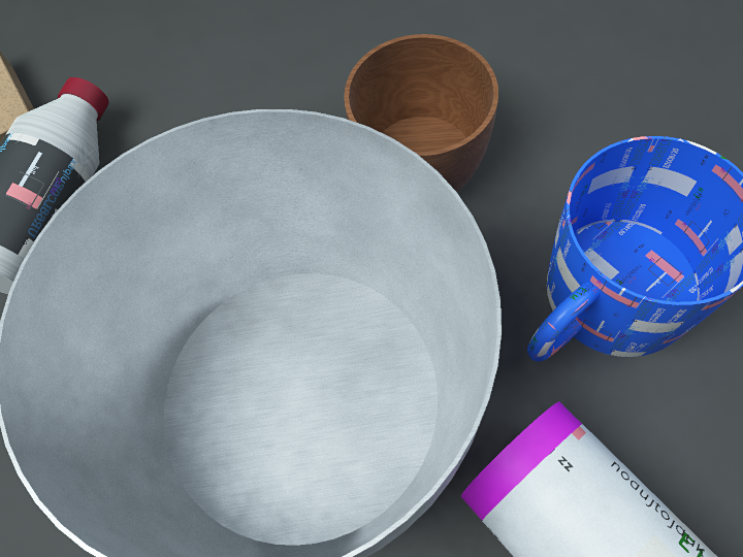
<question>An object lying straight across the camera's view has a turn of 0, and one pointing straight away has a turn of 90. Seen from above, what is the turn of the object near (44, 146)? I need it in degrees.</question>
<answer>73 degrees</answer>
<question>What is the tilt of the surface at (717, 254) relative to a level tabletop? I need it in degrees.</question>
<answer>87 degrees</answer>
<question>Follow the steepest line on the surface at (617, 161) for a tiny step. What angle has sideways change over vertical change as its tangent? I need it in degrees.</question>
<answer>1 degree</answer>
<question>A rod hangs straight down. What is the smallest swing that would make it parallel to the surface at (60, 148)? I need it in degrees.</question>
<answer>44 degrees</answer>
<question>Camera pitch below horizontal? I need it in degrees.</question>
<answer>65 degrees</answer>
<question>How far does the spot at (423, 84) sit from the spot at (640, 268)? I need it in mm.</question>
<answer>182 mm</answer>
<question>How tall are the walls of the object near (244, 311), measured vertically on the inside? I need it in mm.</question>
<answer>131 mm</answer>
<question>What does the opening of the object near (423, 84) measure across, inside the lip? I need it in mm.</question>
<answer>85 mm</answer>
